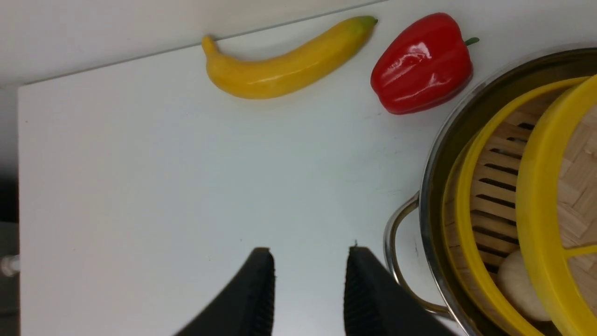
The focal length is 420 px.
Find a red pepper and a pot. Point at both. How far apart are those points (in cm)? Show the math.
Red pepper: at (421, 73), depth: about 36.8 cm
Pot: at (566, 62), depth: about 34.3 cm
Difference in the image plane: about 11.0 cm
Depth difference = 36.8 - 34.3 = 2.5 cm
Total distance = sqrt(difference in the image plane^2 + depth difference^2) = sqrt(11.0^2 + 2.5^2) = 11.3 cm
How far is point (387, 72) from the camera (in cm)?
37.9
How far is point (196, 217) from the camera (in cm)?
43.2
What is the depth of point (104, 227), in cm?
44.6
